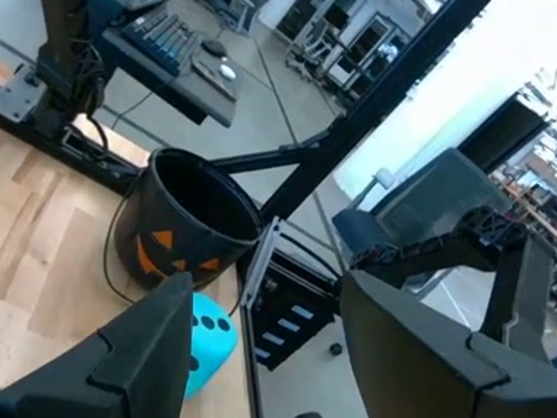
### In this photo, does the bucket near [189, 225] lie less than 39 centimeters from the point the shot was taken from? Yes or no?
No

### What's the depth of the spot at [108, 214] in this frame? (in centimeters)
Approximately 65.2 centimeters

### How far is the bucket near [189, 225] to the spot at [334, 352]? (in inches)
Approximately 86.9 inches

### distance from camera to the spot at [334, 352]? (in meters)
Approximately 2.560 meters

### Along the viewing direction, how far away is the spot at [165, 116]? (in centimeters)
Approximately 310.9 centimeters

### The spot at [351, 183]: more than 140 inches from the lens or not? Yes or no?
Yes

